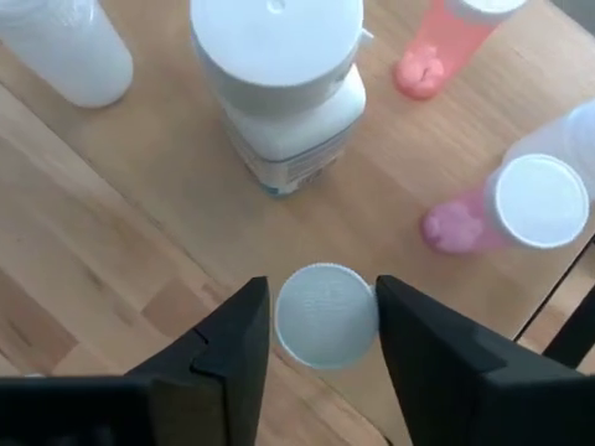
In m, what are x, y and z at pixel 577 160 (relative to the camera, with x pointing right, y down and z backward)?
(0.091, -0.020, -0.131)

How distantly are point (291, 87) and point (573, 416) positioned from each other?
7.4cm

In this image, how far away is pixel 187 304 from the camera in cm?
29.9

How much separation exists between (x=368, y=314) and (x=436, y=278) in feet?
0.240

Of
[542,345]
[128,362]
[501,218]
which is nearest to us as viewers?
[501,218]

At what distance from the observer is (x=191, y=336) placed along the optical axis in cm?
7.1

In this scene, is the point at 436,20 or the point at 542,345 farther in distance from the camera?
the point at 542,345

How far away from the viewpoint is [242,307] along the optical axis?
0.276 ft

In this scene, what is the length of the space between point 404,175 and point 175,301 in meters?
0.204

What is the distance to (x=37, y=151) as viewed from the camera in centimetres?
30.8

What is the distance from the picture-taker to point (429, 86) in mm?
166

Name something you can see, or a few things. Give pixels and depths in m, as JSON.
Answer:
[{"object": "white cap", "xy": [320, 315], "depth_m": 0.105}]

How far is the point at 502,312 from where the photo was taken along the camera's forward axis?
164mm

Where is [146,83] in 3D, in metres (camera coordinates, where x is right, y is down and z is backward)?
(-0.064, -0.059, -0.169)

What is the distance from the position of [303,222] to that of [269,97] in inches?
3.14

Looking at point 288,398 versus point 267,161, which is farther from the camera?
point 288,398

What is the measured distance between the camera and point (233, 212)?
0.164m

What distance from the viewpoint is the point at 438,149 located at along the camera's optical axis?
17.3 cm
